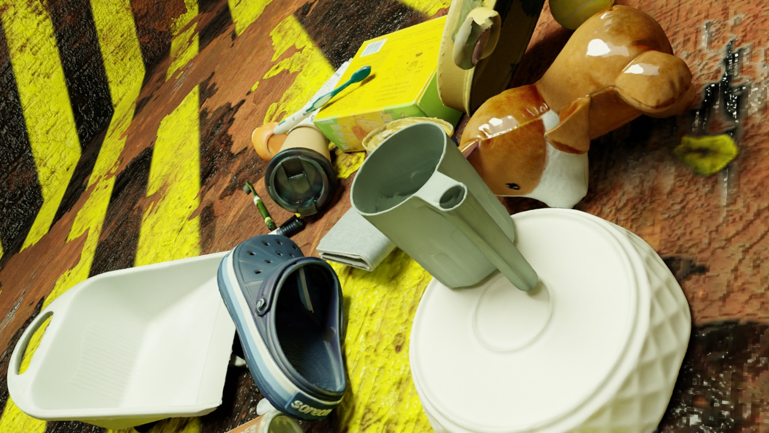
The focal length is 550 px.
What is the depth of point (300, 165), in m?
0.702
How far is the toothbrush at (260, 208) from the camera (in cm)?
85.0
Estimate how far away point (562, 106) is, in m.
0.387
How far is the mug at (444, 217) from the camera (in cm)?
39.5
